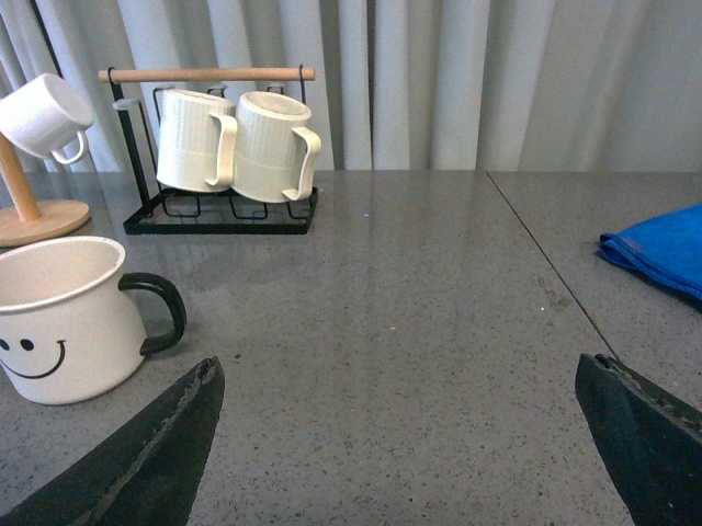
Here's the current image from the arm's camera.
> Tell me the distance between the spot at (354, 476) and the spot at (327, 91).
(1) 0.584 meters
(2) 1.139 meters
1
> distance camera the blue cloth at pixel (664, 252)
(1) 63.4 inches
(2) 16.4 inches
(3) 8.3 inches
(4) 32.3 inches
2
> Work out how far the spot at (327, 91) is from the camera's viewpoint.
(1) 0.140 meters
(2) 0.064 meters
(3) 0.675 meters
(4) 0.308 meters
3
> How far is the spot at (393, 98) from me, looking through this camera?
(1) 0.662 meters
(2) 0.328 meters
1
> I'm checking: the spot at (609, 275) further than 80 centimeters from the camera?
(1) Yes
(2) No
2
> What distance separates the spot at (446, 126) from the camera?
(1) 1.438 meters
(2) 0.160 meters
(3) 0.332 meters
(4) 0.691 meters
4
